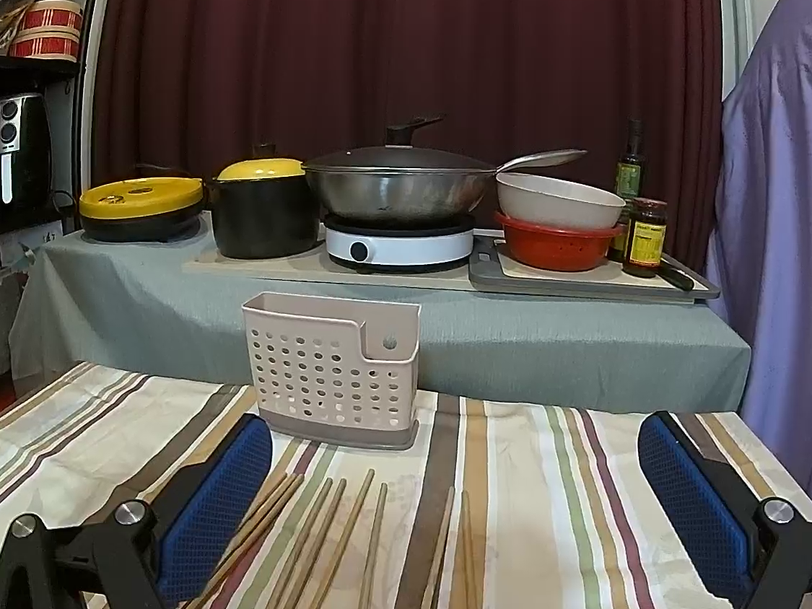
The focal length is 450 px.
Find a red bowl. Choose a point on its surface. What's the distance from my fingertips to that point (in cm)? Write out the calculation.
Where the fingertips would meet: pixel (461, 415), depth ≈ 12.9 cm
Red bowl: pixel (537, 246), depth ≈ 69.1 cm
Ahead = object depth - fingertip depth = 69.1 - 12.9 = 56.2 cm
Right of the fingertips ≈ 12.5 cm
Down from the fingertips ≈ -11.0 cm
Total distance = √(ahead² + right² + down²) = √(56.2² + 12.5² + (-11.0)²) = 58.6 cm
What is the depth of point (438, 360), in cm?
59.7
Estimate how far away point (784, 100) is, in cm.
59.4
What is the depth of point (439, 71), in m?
0.965
